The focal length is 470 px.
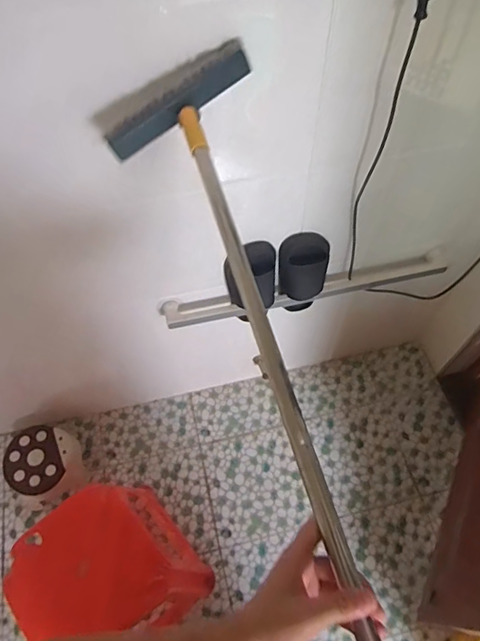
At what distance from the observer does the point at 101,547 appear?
0.948 metres

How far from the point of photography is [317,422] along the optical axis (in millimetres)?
1519

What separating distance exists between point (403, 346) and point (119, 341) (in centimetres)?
98.1

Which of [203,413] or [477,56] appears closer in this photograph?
[477,56]

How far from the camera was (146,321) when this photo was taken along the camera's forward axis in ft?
4.869

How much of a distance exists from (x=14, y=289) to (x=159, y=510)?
2.630ft

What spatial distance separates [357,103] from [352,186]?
17.8 centimetres

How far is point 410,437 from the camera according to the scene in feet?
4.920

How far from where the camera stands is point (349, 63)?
2.237 feet

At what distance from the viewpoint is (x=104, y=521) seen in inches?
38.42

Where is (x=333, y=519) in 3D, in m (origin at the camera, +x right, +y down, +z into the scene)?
(0.077, 0.165, 0.389)

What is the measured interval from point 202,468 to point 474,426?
2.726 ft

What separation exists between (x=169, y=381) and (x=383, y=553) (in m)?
0.830

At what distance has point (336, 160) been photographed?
2.735 feet

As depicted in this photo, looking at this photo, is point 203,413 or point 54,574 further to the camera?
point 203,413

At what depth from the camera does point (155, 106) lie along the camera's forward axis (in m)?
0.604

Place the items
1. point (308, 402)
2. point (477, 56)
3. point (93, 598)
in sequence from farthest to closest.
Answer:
point (308, 402)
point (477, 56)
point (93, 598)

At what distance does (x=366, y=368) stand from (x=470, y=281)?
0.512 m

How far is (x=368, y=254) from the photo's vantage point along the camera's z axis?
43.99 inches

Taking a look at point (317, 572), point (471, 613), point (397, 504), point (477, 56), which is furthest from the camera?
point (397, 504)

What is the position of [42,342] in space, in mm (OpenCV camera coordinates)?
(-645, 71, 1528)

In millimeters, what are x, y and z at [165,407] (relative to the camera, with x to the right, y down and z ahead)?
(-248, 290, 1565)

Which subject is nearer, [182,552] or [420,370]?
[182,552]
